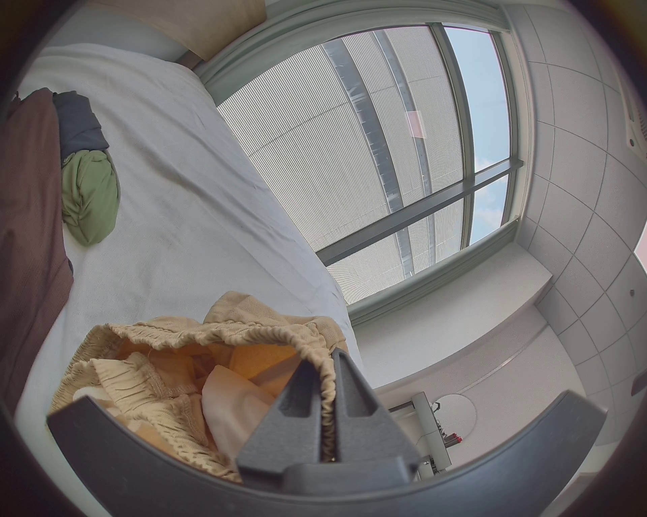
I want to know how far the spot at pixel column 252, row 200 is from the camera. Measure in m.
~0.646 metres.
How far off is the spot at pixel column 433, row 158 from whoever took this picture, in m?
~1.189 metres.
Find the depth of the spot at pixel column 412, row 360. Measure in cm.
~160.4 centimetres.
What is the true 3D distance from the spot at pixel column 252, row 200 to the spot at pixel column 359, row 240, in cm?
~101.4 centimetres.
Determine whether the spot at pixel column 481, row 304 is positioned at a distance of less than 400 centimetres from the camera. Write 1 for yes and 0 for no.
1
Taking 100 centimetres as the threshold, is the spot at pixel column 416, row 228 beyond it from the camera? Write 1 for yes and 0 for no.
1
